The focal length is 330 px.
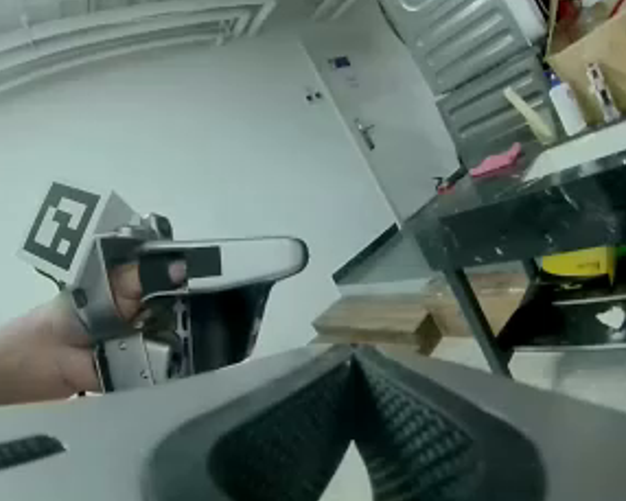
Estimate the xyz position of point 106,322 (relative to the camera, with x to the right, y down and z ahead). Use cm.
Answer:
(-12.9, 4.8, 19.4)

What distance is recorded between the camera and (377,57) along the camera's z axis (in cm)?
322.1

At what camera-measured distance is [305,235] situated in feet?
8.333

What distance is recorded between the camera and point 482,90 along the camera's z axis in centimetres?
111.8

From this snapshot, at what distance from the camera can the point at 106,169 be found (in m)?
1.898

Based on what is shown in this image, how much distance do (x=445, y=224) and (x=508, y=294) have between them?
2.292 feet

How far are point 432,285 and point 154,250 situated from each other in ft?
5.542

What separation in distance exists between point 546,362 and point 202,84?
8.858 feet

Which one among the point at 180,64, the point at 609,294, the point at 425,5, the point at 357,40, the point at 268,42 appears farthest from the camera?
the point at 357,40

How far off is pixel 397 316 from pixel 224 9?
95.08 inches

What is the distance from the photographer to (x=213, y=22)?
7.043 ft

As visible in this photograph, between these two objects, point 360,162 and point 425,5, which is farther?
point 360,162

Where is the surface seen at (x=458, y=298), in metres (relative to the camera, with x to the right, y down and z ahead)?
(0.393, 0.142, 0.856)

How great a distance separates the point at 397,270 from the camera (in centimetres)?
215.4

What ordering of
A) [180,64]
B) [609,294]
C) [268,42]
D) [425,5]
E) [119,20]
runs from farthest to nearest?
[268,42] > [180,64] > [119,20] > [425,5] > [609,294]

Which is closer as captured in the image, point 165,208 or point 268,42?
point 165,208

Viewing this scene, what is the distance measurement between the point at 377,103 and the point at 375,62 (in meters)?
0.566

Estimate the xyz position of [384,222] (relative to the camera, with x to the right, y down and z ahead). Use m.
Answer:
(0.653, -0.254, 2.974)

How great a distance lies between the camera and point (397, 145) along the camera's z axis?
10.450ft

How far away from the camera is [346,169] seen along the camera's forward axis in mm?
2824

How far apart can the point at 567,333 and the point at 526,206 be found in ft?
1.623

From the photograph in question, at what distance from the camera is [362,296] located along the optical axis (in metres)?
2.354

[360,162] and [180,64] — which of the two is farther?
[360,162]
